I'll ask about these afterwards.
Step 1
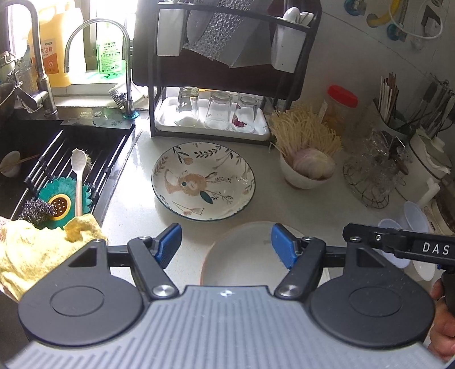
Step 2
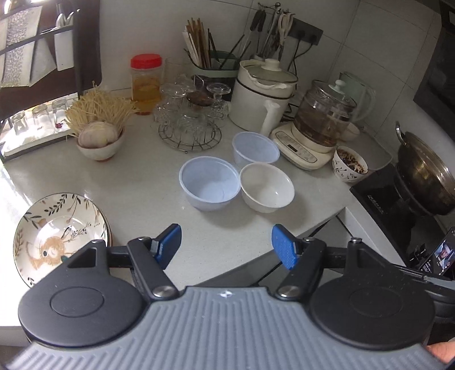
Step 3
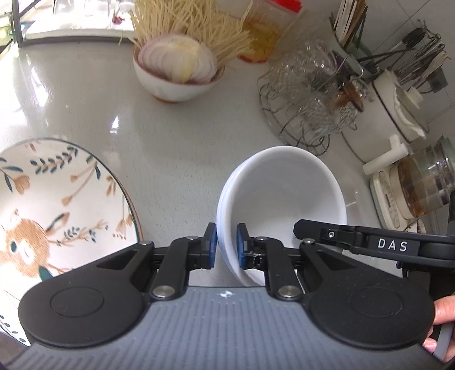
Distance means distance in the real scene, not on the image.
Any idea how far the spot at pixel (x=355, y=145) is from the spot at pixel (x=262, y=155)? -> 38.9cm
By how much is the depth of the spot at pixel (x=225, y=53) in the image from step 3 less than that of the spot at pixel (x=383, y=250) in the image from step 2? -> 19.7cm
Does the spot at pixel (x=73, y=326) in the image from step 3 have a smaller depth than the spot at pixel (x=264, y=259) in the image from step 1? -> yep
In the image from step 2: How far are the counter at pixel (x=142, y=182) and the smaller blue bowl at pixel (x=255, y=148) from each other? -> 29.4cm
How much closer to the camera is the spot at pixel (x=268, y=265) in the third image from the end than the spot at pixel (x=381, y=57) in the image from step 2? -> 41.2cm
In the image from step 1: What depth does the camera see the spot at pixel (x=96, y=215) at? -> 31.6cm
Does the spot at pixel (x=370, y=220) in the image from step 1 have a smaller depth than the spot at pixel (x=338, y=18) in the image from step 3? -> nope
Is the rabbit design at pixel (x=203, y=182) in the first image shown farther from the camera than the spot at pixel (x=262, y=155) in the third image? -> yep
